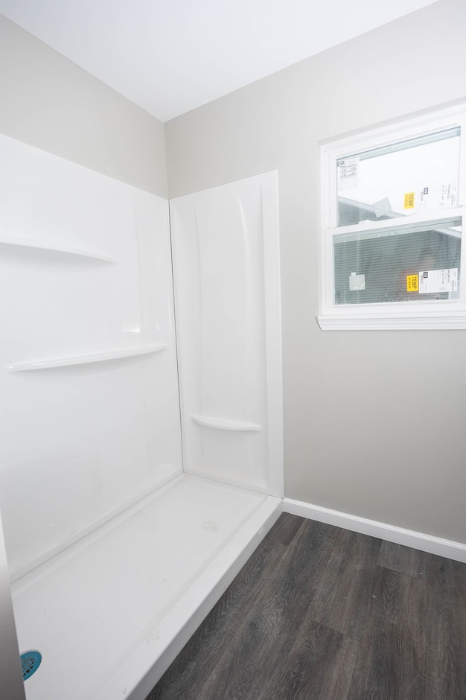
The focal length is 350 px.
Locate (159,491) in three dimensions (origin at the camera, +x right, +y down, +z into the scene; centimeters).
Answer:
(-47, 90, 220)

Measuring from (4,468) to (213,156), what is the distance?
1.96 meters

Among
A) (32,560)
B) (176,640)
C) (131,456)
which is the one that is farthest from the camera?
(131,456)

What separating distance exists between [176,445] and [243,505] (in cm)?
63

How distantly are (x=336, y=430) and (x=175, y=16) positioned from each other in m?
2.08

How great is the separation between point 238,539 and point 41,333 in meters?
1.36

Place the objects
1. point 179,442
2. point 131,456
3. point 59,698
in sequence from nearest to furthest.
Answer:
point 59,698
point 131,456
point 179,442

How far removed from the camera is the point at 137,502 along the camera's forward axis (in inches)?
81.7

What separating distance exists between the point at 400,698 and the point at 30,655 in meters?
1.22

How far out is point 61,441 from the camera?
5.48ft

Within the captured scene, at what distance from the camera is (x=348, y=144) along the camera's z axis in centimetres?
175

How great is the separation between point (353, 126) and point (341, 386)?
4.19 ft

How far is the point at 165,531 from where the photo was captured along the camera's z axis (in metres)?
1.82

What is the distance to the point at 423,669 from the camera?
116 centimetres

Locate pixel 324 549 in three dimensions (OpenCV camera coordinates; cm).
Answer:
(46, 101, 175)

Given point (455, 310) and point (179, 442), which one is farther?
point (179, 442)

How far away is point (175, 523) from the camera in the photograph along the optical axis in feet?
6.20

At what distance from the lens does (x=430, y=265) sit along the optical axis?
5.32ft

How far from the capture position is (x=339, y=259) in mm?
1834

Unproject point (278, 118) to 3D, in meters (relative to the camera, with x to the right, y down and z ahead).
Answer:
(0.24, -1.23, 1.85)

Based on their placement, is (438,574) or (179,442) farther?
(179,442)

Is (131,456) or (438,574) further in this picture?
(131,456)

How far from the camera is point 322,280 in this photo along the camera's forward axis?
1.87 meters
